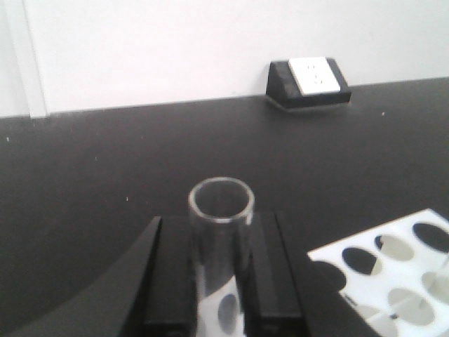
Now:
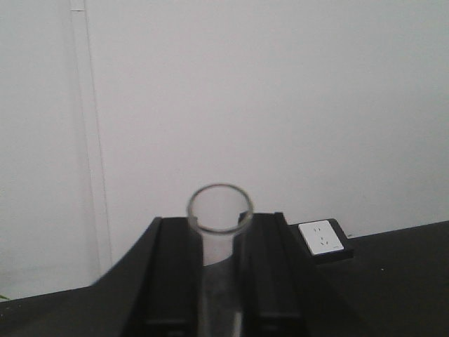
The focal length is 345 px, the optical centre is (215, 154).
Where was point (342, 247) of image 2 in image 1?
[338, 88]
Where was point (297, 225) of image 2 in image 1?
[287, 60]
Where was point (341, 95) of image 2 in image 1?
out of view
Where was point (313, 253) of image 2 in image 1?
[304, 92]
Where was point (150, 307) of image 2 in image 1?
on the gripper
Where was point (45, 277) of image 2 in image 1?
out of view
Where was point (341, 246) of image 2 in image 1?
[337, 87]
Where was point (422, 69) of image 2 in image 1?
out of view
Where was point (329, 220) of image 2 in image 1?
[326, 58]
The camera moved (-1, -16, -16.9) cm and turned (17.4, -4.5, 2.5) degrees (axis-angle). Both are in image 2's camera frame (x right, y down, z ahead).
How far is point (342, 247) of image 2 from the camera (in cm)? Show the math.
In image 1: (338, 88)
Lens distortion: small
Without the rotation = (338, 88) rotated by (-17.4, 4.5, -2.5) degrees = (367, 187)
Shift in y = 187 − 247 = -60 px
Pixels from centre = 187 − 154 = 33 px
Depth = (focal length × move down − pixels from centre × move ahead) / shift = (345 × (-16) − 33 × (-16.9)) / (-60) = (-5520 − (-557.7)) / (-60) = -4962.3 / (-60) = 82.7 cm
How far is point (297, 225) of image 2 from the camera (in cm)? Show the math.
In image 1: (287, 60)
Lens distortion: small
Without the rotation = (287, 60) rotated by (-17.4, 4.5, -2.5) degrees = (311, 163)
Shift in y = 163 − 225 = -62 px
Pixels from centre = 163 − 154 = 9 px
Depth = (focal length × move down − pixels from centre × move ahead) / shift = (345 × (-16) − 9 × (-16.9)) / (-62) = (-5520 − (-152.1)) / (-62) = -5367.9 / (-62) = 86.6 cm
